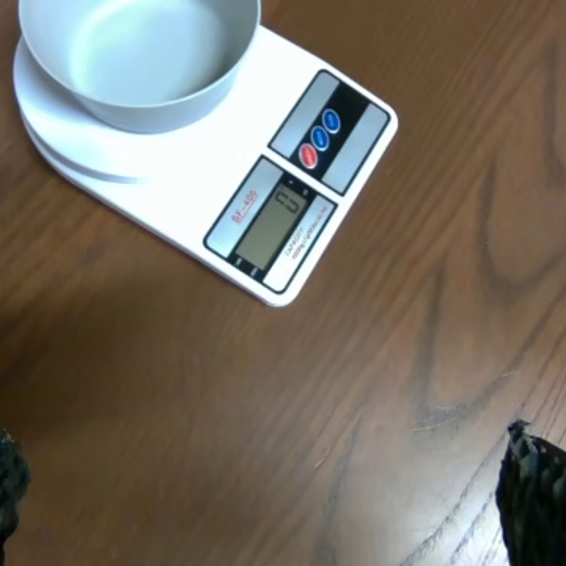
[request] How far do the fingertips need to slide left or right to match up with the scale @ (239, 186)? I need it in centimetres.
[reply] Left 1.6 cm
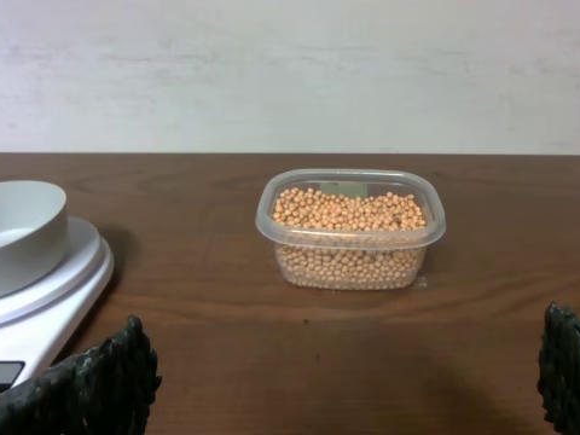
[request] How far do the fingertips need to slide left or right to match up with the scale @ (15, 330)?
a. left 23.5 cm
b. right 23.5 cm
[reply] a.
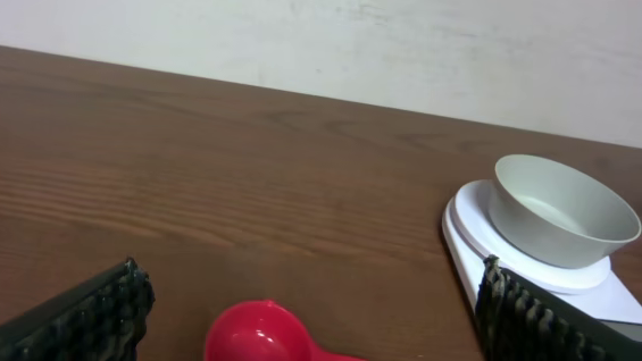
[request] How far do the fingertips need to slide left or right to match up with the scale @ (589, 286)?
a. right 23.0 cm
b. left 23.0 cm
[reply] a.
